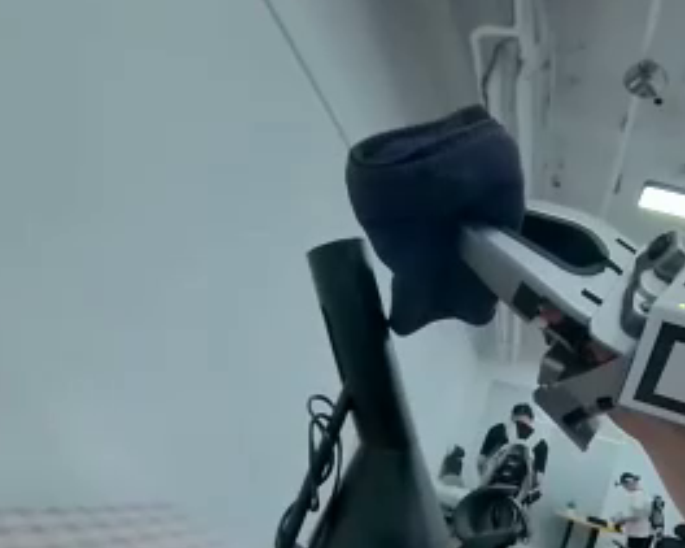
How far from the camera would you say the cloth located at [434, 211] is? Report lengths in centimeters. Tell me briefly.
Roughly 22.3 centimeters.
How far from the camera would you say pixel [123, 289] is? Report lengths in centimeters. Tell me briefly.
Roughly 90.3 centimeters.
How far from the camera would you say pixel [227, 538] is? Report lengths in centimeters. Tell me briefly.
Roughly 82.7 centimeters.
How far from the camera would you say pixel [341, 328] is? Report lengths in centimeters. Tell me briefly.
Roughly 27.2 centimeters.
How far from the camera would you say pixel [190, 89] is? Report lengths in centimeters. Tell me briefly.
Roughly 99.5 centimeters.
